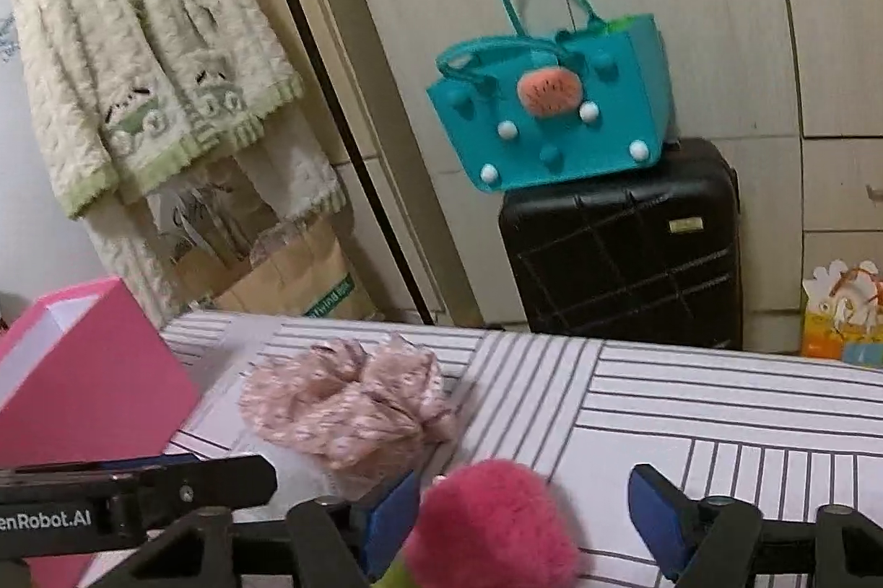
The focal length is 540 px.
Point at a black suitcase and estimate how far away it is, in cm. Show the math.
Location: (627, 255)
Endpoints: (506, 250), (738, 243)
Size in the image = √((738 − 506)² + (250 − 243)²) = 232 px
True size ≈ 34.7 cm
Distance = focal length × true size / size in the image = 540 × 34.7 / 232 = 80.8 cm
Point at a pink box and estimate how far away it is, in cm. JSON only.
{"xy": [81, 382], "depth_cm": 24.8}
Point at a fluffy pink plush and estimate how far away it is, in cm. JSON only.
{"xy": [463, 558], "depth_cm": 16.0}
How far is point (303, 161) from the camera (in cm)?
111.7
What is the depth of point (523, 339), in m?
0.298
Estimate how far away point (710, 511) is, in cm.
9.9
